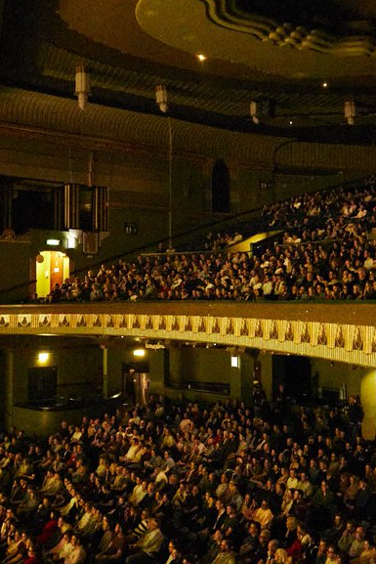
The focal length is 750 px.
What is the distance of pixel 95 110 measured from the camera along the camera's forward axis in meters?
16.2

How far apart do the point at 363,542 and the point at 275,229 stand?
10659 mm

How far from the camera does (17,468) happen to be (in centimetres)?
1300

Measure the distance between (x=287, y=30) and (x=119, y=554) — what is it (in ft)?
25.7

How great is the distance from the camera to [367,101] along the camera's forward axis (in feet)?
51.6

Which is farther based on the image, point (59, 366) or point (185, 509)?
point (59, 366)

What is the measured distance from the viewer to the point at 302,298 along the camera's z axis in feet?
32.2

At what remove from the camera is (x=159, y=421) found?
15.0 meters

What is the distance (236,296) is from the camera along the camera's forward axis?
38.5ft

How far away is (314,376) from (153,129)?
22.9 feet

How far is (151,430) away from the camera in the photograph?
1429cm

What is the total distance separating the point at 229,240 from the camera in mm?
17698

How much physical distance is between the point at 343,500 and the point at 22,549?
393cm

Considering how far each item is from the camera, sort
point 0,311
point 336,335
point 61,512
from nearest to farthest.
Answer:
point 336,335 < point 61,512 < point 0,311

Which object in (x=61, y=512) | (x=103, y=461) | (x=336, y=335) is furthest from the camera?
(x=103, y=461)

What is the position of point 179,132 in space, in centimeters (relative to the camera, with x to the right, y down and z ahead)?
(-21, -366, 1819)

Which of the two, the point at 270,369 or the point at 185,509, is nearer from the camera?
the point at 185,509

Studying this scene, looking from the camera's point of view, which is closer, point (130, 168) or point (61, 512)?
point (61, 512)

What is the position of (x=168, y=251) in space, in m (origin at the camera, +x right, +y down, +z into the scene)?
(-0.43, -0.70, 16.99)

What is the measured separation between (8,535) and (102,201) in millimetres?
10447

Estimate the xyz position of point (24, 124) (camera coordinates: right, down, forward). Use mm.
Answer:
(-3626, -3523, 16825)

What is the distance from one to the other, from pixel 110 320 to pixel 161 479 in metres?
4.31

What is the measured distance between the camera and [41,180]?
17711mm
